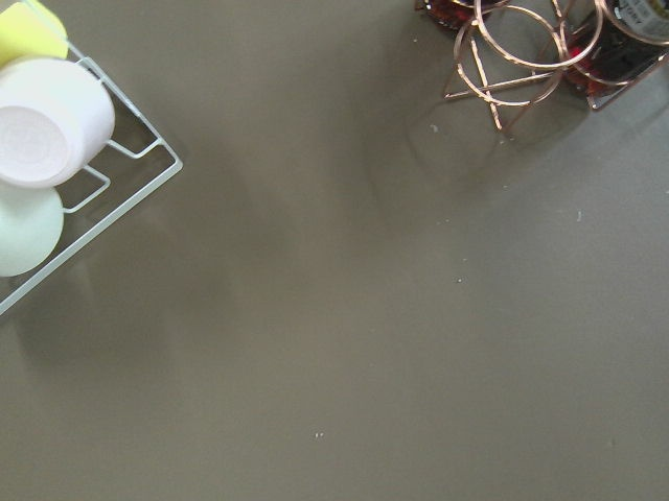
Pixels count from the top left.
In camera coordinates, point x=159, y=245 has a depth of 42.0 cm.
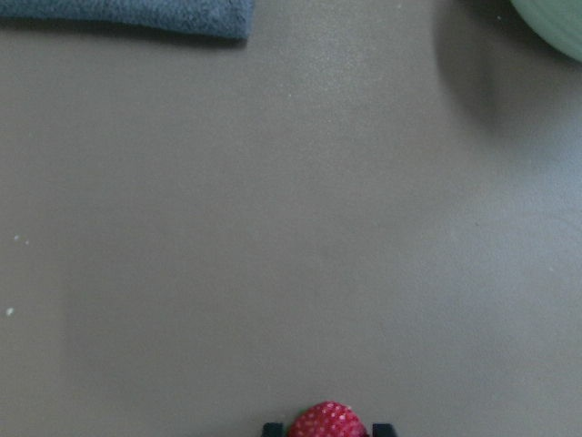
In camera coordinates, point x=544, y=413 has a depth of 16.7 cm.
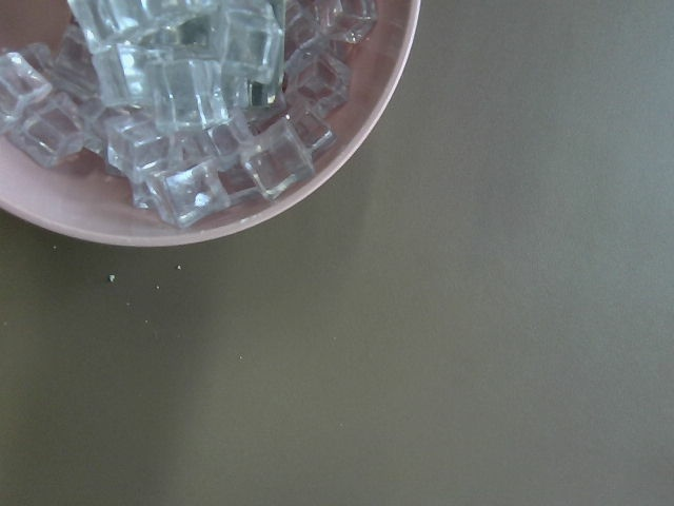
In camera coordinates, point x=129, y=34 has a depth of 18.1 cm.
